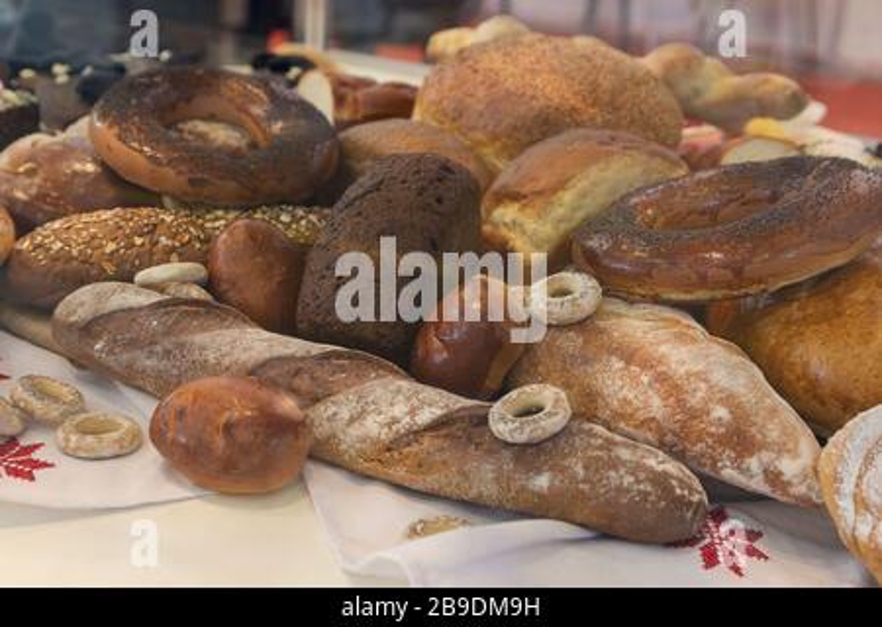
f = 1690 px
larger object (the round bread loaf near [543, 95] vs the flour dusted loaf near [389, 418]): the flour dusted loaf
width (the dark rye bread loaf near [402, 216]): 0.093 meters
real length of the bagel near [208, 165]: 0.185 meters
